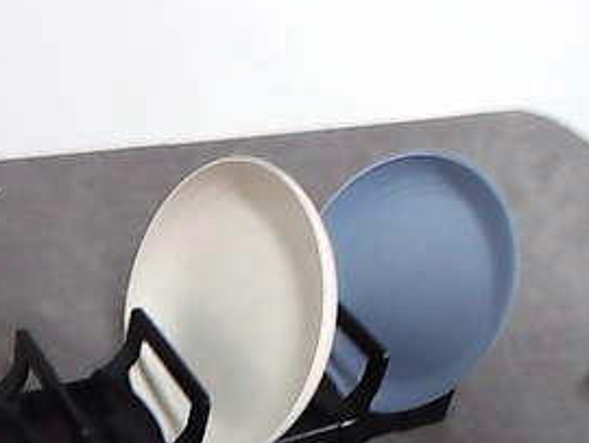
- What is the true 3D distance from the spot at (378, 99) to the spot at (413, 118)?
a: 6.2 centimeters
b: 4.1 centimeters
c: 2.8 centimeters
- a
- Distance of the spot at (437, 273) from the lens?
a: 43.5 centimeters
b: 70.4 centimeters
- b
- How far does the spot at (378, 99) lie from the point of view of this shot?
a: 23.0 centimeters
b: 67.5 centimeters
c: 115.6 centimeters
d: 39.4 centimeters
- c
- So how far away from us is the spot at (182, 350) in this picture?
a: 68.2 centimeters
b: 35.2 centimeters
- a
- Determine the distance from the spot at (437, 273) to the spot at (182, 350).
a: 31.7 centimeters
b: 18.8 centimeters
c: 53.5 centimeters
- b
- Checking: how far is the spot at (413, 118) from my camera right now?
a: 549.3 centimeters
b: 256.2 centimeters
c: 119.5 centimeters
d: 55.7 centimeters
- c
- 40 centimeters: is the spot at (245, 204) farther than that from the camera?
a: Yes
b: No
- a
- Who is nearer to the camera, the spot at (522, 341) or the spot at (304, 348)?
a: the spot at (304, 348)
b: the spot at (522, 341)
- a
